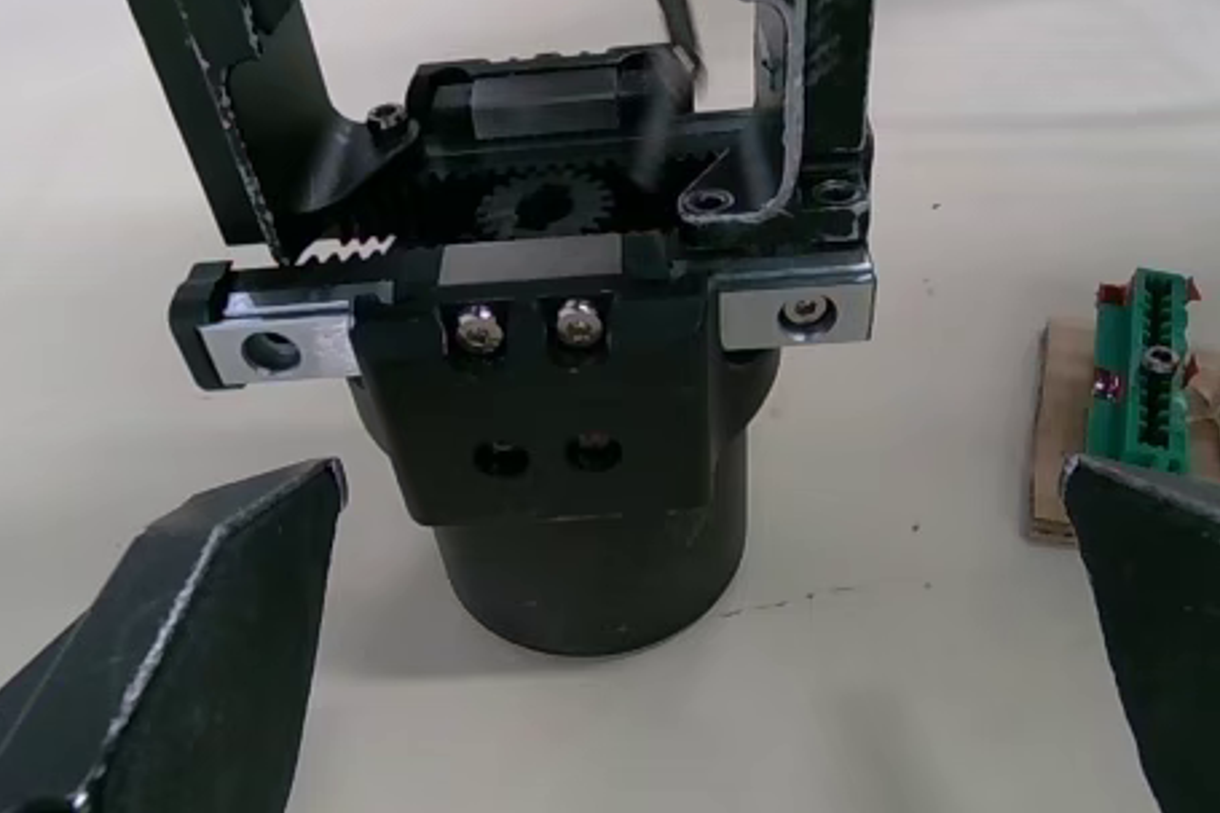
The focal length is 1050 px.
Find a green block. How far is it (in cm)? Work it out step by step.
Pixel: (1138, 417)
Opposite edges: (1095, 368), (1186, 372)
Size in pixels = sqrt((1186 - 1095)^2 + (372 - 368)^2) = 91 px
Actual size: about 1.3 cm
Depth = focal length * actual size / size in pixels = 1050 * 1.3 / 91 = 15.0 cm
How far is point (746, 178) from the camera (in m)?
0.107
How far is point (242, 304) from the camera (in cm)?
10.7
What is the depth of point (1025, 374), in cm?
18.1
